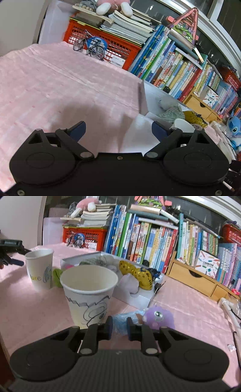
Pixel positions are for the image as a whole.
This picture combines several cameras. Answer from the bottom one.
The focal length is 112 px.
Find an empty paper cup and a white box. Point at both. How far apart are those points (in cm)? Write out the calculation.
Empty paper cup: pixel (89, 292), depth ≈ 11.0 cm
White box: pixel (135, 298), depth ≈ 23.3 cm
Difference across the image ≈ 6.6 cm
Depth difference = 23.3 - 11.0 = 12.3 cm
Distance = √(difference across the image² + depth difference²) = √(6.6² + 12.3²) = 14.0 cm
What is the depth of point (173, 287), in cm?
39.8
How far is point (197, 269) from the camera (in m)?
0.41
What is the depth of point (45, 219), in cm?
49.9
